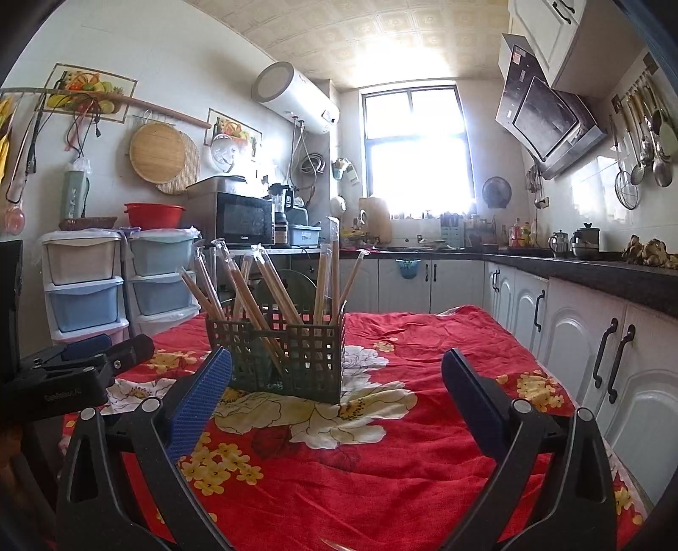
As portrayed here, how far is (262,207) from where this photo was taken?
1.37m

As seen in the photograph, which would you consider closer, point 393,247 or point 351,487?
point 351,487

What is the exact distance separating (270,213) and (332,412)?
1328 mm

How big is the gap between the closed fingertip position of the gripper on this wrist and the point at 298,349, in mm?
178

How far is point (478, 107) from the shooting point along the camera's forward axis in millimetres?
1980

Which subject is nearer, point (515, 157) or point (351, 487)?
point (351, 487)

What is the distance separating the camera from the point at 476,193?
2.12 metres

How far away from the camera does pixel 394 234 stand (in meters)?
2.50

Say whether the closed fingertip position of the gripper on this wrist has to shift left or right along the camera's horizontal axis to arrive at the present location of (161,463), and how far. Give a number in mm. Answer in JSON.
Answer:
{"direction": "left", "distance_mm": 43}

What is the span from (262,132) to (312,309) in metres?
2.04

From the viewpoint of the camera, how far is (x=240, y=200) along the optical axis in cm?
123.6

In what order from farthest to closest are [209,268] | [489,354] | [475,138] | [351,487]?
1. [475,138]
2. [209,268]
3. [489,354]
4. [351,487]

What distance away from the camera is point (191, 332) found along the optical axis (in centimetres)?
53.7

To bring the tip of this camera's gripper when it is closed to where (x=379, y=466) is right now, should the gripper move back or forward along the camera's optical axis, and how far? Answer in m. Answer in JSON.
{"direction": "forward", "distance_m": 0.056}

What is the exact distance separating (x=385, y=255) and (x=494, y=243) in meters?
1.02

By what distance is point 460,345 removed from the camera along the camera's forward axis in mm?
434

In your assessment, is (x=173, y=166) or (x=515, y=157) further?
(x=515, y=157)

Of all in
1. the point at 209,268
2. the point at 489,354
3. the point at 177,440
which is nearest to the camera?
the point at 177,440

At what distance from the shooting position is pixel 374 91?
2460mm

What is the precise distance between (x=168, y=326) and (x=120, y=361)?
3.210 ft

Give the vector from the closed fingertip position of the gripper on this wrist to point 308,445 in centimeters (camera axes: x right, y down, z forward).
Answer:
(-2.9, 12.7, 8.7)

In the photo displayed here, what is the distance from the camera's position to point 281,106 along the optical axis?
1.71 m

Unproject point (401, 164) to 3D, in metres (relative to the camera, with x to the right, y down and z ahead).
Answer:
(0.678, -1.205, 2.483)

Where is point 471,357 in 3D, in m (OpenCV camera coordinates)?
(0.222, 0.128, 0.374)

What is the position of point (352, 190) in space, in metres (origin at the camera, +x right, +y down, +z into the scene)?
(0.162, -0.918, 2.598)

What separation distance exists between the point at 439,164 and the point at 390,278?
1.36m

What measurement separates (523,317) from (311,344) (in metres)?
0.88
